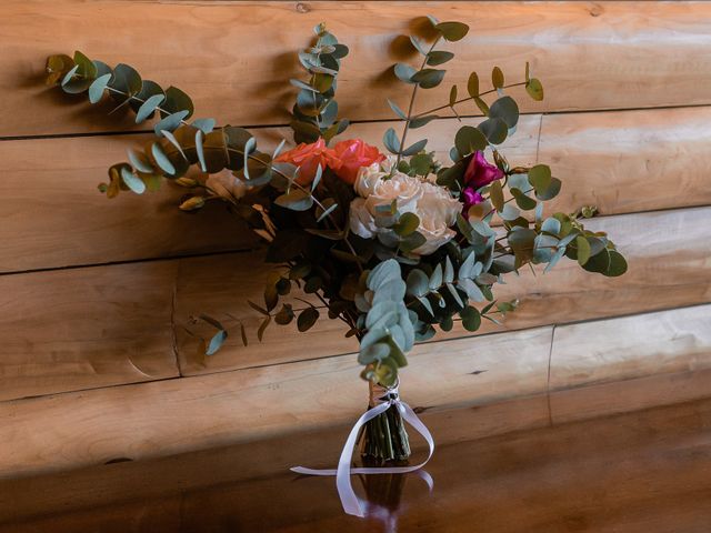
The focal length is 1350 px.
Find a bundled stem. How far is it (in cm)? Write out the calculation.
Pixel: (383, 433)
Opposite edges: (377, 384), (388, 461)
Size in the image = √((388 - 377)² + (461 - 384)²) = 78 px
Physical size ≈ 7.8 cm
Depth = focal length · physical size / size in the image = 1350 · 7.8 / 78 = 135.0 cm
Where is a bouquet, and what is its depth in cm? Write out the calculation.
Pixel: (362, 208)
Opposite edges: (51, 83), (616, 274)
Size in the image = √((616 - 51)² + (274 - 83)²) = 596 px
Physical size ≈ 55.8 cm
Depth = focal length · physical size / size in the image = 1350 · 55.8 / 596 = 126.4 cm
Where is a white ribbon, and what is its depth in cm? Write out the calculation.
Pixel: (350, 444)
Opposite edges: (336, 486), (413, 411)
Size in the image = √((413 - 336)² + (486 - 411)²) = 107 px
Physical size ≈ 10.4 cm
Depth = focal length · physical size / size in the image = 1350 · 10.4 / 107 = 131.2 cm
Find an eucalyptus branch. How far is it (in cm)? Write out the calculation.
Pixel: (412, 104)
Opposite edges: (396, 167), (439, 36)
Size in the image = √((439 - 396)² + (167 - 36)²) = 138 px
Physical size ≈ 14.1 cm
Depth = focal length · physical size / size in the image = 1350 · 14.1 / 138 = 137.9 cm
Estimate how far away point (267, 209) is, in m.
1.271
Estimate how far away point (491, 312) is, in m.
1.485
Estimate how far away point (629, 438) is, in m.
1.424
